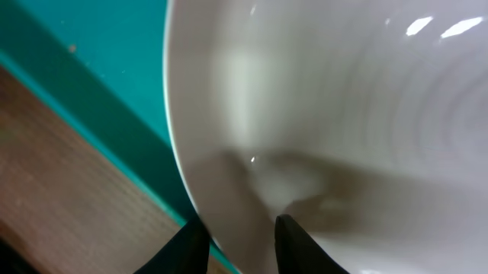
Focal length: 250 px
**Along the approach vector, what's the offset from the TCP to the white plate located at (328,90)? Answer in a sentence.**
Along the tool axis, the white plate located at (328,90) sits beyond the tool tip by 0.7cm.

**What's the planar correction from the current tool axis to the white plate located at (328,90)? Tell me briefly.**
It's 2.8cm right and 5.1cm up.

